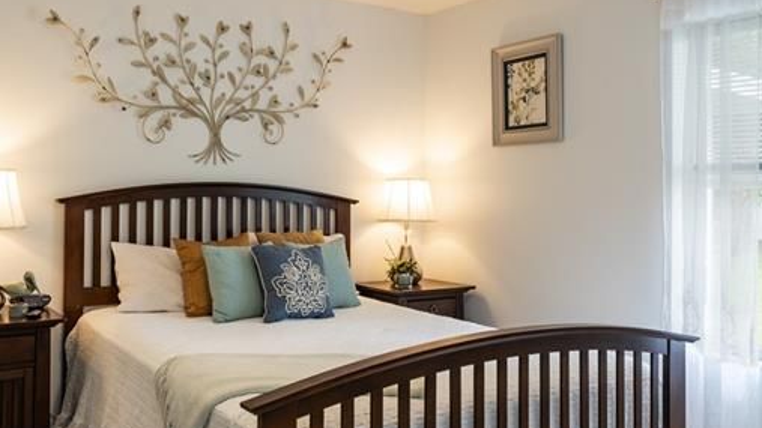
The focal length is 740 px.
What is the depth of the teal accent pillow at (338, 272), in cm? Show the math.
Edges: (333, 234), (346, 308)
Actual size ≈ 38.4 cm
Apparent size = √((346 − 333)² + (308 − 234)²) = 75 px
Distance = focal length × actual size ÷ apparent size = 740 × 38.4 ÷ 75 = 378.9 cm
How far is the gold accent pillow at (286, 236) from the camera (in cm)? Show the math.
Edges: (256, 239), (324, 237)
Actual size ≈ 36.6 cm
Apparent size = √((324 − 256)² + (239 − 237)²) = 68 px
Distance = focal length × actual size ÷ apparent size = 740 × 36.6 ÷ 68 = 398.3 cm
